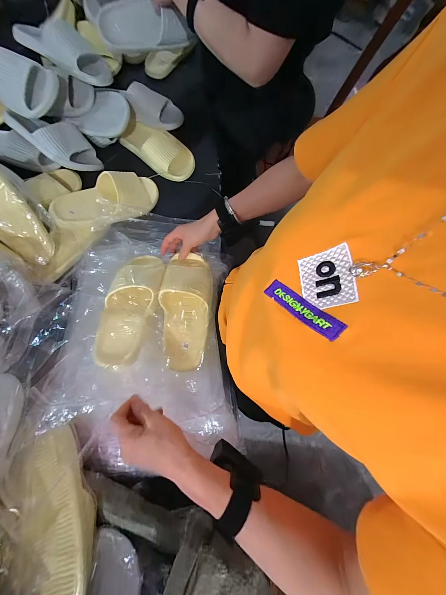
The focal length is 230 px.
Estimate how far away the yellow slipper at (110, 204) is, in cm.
54.7
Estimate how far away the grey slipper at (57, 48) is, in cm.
57.7
